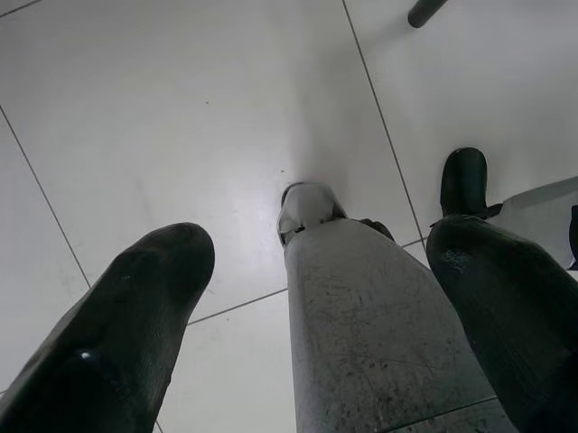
Looking from the camera, how much further away is the spot at pixel (413, 158) than the spot at pixel (367, 411)?
A) 5337 mm
B) 514 mm
C) 1121 mm
D) 2446 mm
=> B
I'm trying to figure out if the spot at pixel (71, 244) or the spot at pixel (349, 405) is closer to the camera. Which?
A) the spot at pixel (349, 405)
B) the spot at pixel (71, 244)
=> A
Camera-wise, the spot at pixel (73, 320) or the spot at pixel (359, 342), which is closer?
A) the spot at pixel (73, 320)
B) the spot at pixel (359, 342)
=> A
Can you tell how far the spot at pixel (118, 291) is from the camera?
A) 36 mm
B) 64 mm
=> B
Measure how far the spot at pixel (367, 411) and the spot at pixel (73, 320) are from each other.
A) 189 mm
B) 115 mm
C) 70 mm
D) 42 mm
=> C
